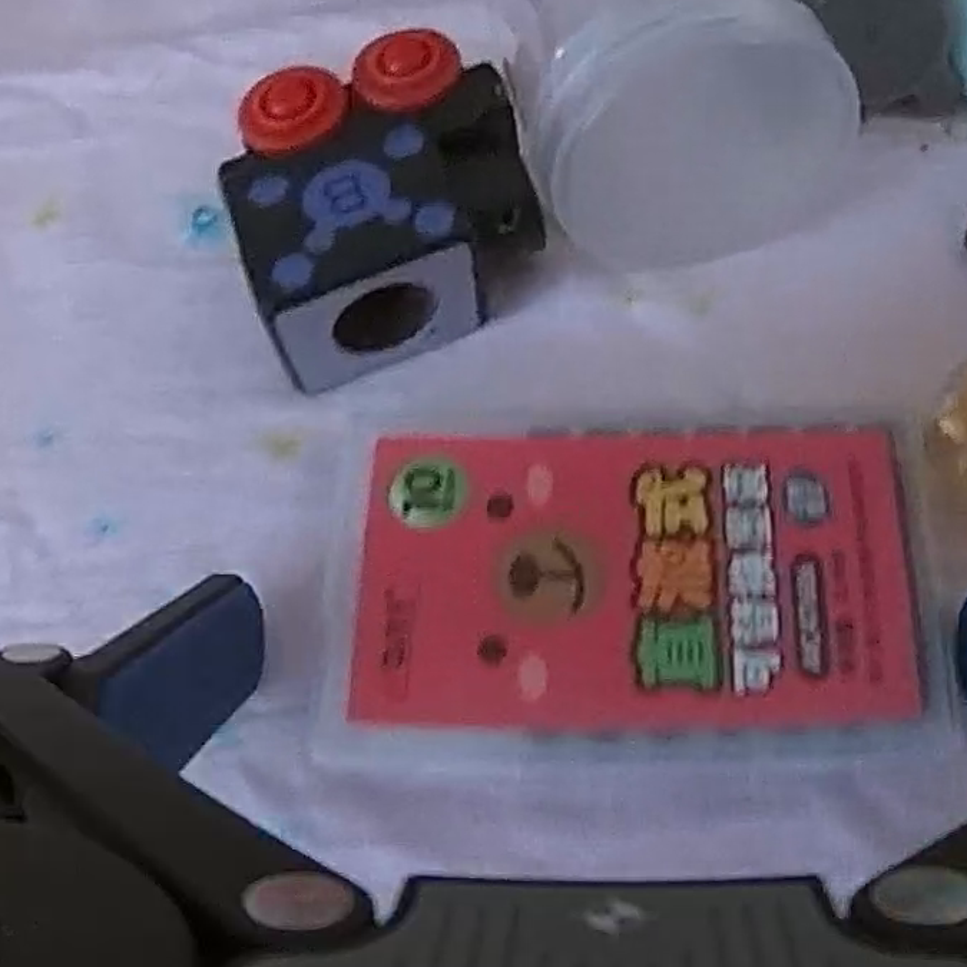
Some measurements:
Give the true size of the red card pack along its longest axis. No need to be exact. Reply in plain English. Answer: Measured end to end, the red card pack is approximately 78 mm.
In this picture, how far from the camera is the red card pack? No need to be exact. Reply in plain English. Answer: Looking through the camera, the red card pack is about 143 mm away.
